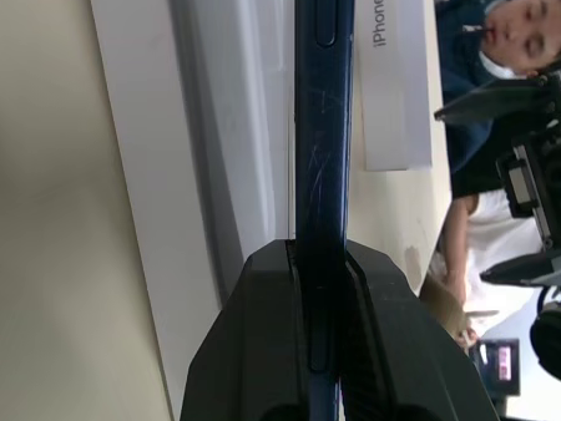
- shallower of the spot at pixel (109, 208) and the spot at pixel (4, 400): The spot at pixel (4, 400).
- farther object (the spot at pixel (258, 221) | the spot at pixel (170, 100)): The spot at pixel (258, 221).
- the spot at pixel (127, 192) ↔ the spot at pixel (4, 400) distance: 2in.
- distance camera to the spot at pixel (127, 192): 4in.
